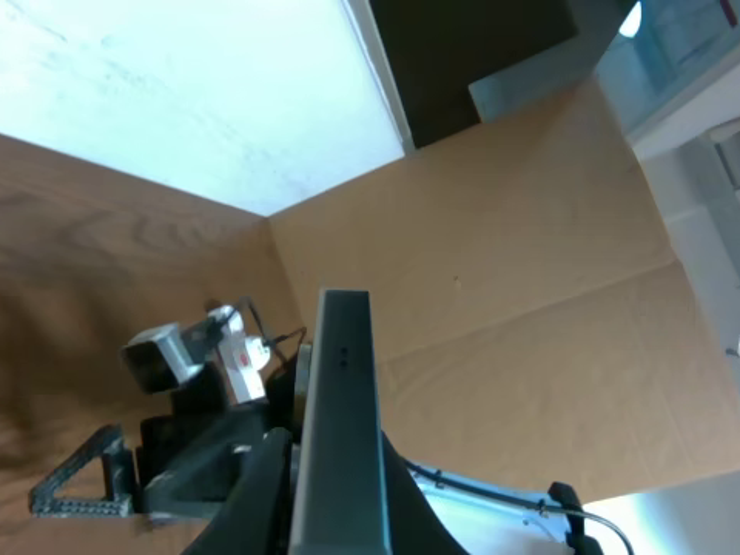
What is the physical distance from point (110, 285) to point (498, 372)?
0.797 meters

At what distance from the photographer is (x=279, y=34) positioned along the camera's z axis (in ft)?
1.571

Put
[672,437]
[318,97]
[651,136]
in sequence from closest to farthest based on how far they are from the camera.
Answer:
[318,97] → [672,437] → [651,136]

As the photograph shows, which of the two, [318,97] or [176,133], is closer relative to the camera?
[176,133]

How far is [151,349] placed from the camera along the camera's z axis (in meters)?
0.331

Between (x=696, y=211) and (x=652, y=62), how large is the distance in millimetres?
1025

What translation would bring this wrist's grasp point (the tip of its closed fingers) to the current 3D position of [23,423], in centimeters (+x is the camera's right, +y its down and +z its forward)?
(-27.2, 8.5, 28.7)

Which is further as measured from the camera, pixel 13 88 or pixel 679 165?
pixel 679 165

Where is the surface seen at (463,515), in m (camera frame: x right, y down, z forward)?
(0.079, 0.204, 0.434)

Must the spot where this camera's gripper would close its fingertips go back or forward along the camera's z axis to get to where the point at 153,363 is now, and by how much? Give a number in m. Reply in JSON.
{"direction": "forward", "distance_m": 0.240}

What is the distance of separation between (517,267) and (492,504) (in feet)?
2.254

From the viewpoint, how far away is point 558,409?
1.053 metres

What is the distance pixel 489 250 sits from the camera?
1.079 metres

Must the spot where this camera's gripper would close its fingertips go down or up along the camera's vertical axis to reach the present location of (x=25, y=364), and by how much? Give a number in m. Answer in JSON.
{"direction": "down", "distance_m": 0.041}

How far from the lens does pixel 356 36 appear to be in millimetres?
555

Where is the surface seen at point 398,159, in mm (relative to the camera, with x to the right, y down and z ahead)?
(60, -260, 1115)

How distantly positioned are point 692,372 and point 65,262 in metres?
1.078

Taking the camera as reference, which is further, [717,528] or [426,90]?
[717,528]

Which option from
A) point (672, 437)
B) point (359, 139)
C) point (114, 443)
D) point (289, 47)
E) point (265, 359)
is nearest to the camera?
point (114, 443)

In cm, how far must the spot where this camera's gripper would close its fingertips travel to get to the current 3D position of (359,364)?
1.8

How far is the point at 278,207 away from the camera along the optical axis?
1.138 meters

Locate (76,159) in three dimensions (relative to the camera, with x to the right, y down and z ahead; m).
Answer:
(-0.352, -0.141, 0.570)

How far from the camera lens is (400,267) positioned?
112.0 cm

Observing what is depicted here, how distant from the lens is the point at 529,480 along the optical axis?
3.487 feet

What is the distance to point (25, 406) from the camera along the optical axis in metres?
0.389

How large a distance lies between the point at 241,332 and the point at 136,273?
0.654 feet

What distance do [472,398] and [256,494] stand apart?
1071 mm
